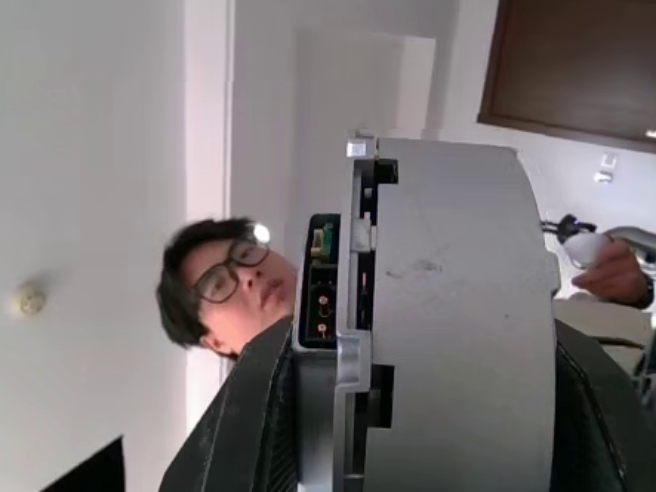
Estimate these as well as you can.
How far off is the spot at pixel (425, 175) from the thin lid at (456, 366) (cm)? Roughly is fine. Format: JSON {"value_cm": 3}
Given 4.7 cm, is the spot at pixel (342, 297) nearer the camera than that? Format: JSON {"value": false}
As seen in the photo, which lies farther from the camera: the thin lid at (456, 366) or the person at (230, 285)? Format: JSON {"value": "person"}
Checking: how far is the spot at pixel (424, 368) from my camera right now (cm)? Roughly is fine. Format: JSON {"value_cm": 7}
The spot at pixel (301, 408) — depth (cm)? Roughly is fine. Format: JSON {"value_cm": 8}
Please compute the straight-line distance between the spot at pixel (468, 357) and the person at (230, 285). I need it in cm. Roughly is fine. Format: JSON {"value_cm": 82}
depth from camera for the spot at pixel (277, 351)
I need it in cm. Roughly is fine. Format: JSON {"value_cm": 8}
